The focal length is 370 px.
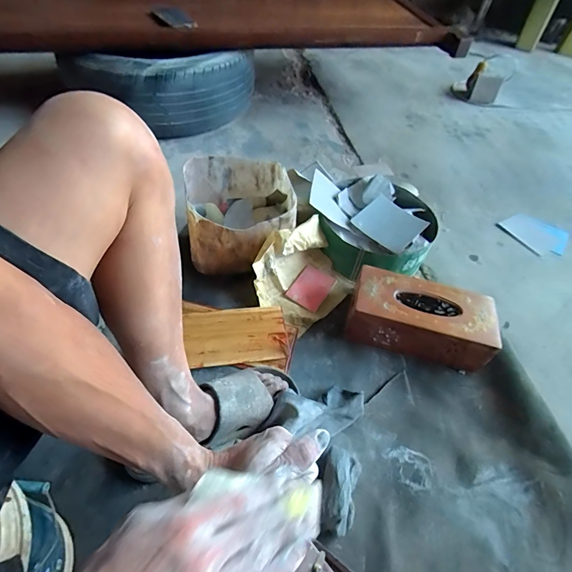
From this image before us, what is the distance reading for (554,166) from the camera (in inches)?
45.55

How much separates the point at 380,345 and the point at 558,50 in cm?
234.3

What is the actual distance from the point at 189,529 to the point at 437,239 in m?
0.85

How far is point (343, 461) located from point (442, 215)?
27.48 inches

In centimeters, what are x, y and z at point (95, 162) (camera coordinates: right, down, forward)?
(-17.1, -11.1, 33.4)

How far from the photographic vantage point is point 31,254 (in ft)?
1.07

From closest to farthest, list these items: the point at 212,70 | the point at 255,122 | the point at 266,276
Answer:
the point at 266,276
the point at 212,70
the point at 255,122

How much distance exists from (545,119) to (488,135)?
1.088ft

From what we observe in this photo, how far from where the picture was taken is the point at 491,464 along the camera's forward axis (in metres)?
0.60

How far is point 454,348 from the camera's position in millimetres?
667

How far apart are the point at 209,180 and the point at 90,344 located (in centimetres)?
57.6

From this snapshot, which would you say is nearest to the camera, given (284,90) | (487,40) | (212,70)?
(212,70)

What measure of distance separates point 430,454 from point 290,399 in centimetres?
24.7

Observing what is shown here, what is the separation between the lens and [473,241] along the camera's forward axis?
927mm

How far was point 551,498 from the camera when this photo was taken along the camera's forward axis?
1.861 feet

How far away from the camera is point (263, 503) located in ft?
0.95

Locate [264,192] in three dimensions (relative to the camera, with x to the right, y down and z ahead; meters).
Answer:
(-0.048, -0.214, 0.843)

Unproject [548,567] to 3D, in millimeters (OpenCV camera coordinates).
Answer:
(363, 389, 511)

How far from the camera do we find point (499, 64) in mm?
1613

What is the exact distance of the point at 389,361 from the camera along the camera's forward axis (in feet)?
2.31

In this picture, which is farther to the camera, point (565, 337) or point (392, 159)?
point (392, 159)

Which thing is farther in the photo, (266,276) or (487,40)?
(487,40)

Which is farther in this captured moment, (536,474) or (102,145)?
(536,474)
